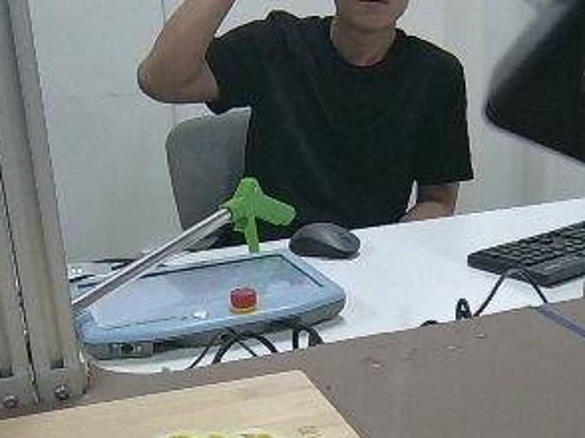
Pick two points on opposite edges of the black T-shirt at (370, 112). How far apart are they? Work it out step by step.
True size: about 41.4 cm
Opposite edges: (248, 128), (463, 101)
Size in the image = sqrt((463 - 248)^2 + (128 - 101)^2) = 217 px
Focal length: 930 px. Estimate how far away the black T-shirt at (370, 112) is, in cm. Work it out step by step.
Depth = focal length * true size / size in the image = 930 * 41.4 / 217 = 177.4 cm
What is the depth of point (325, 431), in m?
0.535
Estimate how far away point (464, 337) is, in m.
0.716
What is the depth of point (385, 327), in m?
1.038
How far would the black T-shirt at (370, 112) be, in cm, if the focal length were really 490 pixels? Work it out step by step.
Depth = focal length * true size / size in the image = 490 * 41.4 / 217 = 93.5 cm
